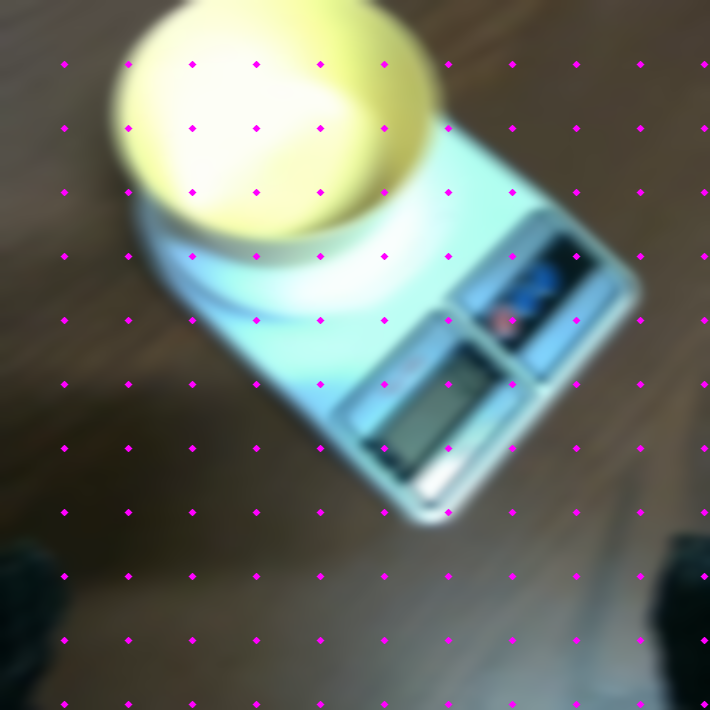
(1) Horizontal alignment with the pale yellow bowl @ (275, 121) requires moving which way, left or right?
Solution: left
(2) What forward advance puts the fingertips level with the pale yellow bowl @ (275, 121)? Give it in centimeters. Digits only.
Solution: 22.9
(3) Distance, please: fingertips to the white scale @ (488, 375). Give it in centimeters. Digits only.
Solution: 18.9
